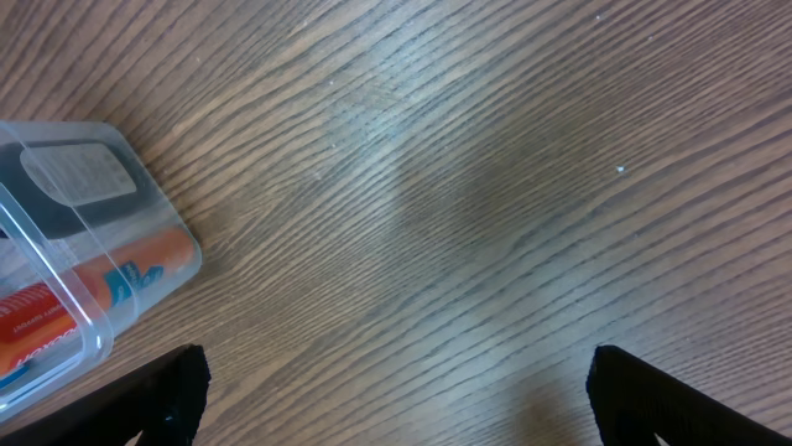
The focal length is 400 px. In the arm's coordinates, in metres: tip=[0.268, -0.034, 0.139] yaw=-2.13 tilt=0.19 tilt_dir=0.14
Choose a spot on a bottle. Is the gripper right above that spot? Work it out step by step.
Bottle: at (62, 175)
Spot straight below the gripper: (425, 210)
Offset right in the image ≈ -0.187 m
Offset up in the image ≈ 0.025 m
Image right, in the arm's axes = (cos(yaw), sin(yaw)) = (cos(-2.13), sin(-2.13)) = (-0.531, -0.848)
Image up, in the arm's axes = (-sin(yaw), cos(yaw)) = (0.848, -0.531)
Move = offset right × image right + offset up × image up = -0.187 × (-0.531, -0.848) + 0.025 × (0.848, -0.531) = (0.120, 0.145) m
Target = tip + move = (0.268, -0.034) + (0.120, 0.145) = (0.388, 0.111) m
Distance to move = √(0.120² + 0.145²) = 0.188 m
Lined up (within 0.02 m)? 0.188 ≥ 0.02, so no
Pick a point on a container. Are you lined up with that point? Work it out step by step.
Container: at (100, 249)
Spot straight below the gripper: (425, 210)
Offset right in the image ≈ -0.162 m
Offset up in the image ≈ -0.011 m
Image right, in the arm's axes = (cos(yaw), sin(yaw)) = (cos(-2.13), sin(-2.13)) = (-0.531, -0.848)
Image up, in the arm's axes = (-sin(yaw), cos(yaw)) = (0.848, -0.531)
Move = offset right × image right + offset up × image up = -0.162 × (-0.531, -0.848) + (-0.011) × (0.848, -0.531) = (0.077, 0.143) m
Target = tip + move = (0.268, -0.034) + (0.077, 0.143) = (0.345, 0.109) m
Distance to move = √(0.077² + 0.143²) = 0.162 m
Lined up (within 0.02 m)? 0.162 ≥ 0.02, so no
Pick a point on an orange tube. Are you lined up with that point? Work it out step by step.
Orange tube: at (37, 322)
Spot straight below the gripper: (425, 210)
Offset right in the image ≈ -0.161 m
Offset up in the image ≈ -0.031 m
Image right, in the arm's axes = (cos(yaw), sin(yaw)) = (cos(-2.13), sin(-2.13)) = (-0.531, -0.848)
Image up, in the arm's axes = (-sin(yaw), cos(yaw)) = (0.848, -0.531)
Move = offset right × image right + offset up × image up = -0.161 × (-0.531, -0.848) + (-0.031) × (0.848, -0.531) = (0.059, 0.153) m
Target = tip + move = (0.268, -0.034) + (0.059, 0.153) = (0.327, 0.119) m
Distance to move = √(0.059² + 0.153²) = 0.164 m
Lined up (within 0.02 m)? 0.164 ≥ 0.02, so no
